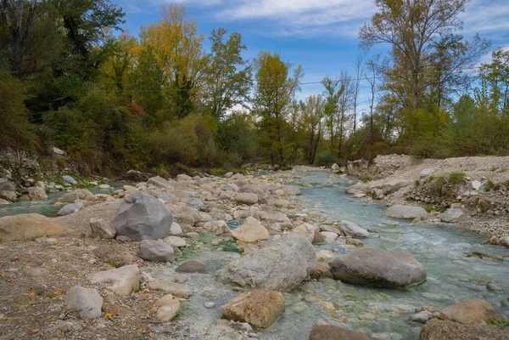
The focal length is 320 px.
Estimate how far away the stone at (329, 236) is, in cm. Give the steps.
Edges: (321, 234), (337, 234)
True size ≈ 31.0 cm
Size in pixels = 337 − 321 = 16 px
Depth = focal length × true size / size in pixels = 320 × 31.0 / 16 = 620.0 cm
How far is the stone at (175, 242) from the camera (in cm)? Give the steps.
Edges: (165, 237), (186, 244)
True size ≈ 37.7 cm
Size in pixels = √((186 − 165)² + (244 − 237)²) = 22 px
Depth = focal length × true size / size in pixels = 320 × 37.7 / 22 = 548.4 cm
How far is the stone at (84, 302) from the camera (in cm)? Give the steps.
Edges: (65, 302), (103, 302)
True size ≈ 32.5 cm
Size in pixels = 103 − 65 = 38 px
Depth = focal length × true size / size in pixels = 320 × 32.5 / 38 = 273.7 cm
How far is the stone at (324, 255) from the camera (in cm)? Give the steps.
Edges: (316, 255), (333, 255)
True size ≈ 27.2 cm
Size in pixels = 333 − 316 = 17 px
Depth = focal length × true size / size in pixels = 320 × 27.2 / 17 = 512.0 cm
